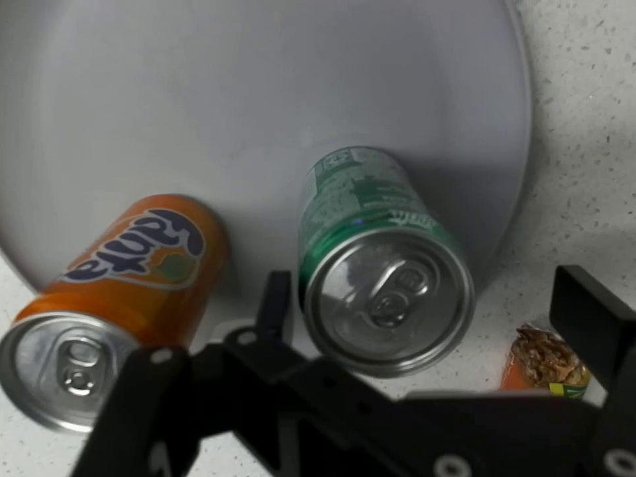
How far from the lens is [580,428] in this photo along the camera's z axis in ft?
0.282

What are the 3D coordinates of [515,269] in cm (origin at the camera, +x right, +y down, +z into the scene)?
(10.8, 1.7, 26.2)

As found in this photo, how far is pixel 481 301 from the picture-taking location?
10.63 inches

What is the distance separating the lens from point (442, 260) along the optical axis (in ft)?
0.483

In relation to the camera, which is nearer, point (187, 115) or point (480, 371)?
point (187, 115)

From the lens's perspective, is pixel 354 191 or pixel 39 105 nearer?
pixel 354 191

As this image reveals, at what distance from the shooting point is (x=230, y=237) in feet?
0.837

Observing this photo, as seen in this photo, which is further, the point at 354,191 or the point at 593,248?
the point at 593,248

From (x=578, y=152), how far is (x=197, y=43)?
0.188 m

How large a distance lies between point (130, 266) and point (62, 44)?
11.3cm

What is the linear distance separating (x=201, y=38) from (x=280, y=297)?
0.138 m

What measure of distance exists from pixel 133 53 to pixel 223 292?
0.126m

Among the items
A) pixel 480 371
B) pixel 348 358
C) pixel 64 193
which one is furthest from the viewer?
pixel 480 371

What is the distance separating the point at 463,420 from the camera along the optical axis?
0.293 ft

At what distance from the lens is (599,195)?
0.802ft

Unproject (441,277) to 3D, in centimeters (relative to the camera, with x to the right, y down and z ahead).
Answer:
(3.8, 1.2, 15.0)

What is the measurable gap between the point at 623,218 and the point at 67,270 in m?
0.260

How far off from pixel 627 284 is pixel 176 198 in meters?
0.245

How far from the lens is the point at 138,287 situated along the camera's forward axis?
17.2cm

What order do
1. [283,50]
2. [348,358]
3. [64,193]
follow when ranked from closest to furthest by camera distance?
[348,358] < [283,50] < [64,193]

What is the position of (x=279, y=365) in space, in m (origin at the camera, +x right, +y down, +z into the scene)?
(-0.008, 0.027, 0.104)

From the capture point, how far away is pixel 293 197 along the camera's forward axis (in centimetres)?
24.6

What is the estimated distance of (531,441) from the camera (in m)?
0.084
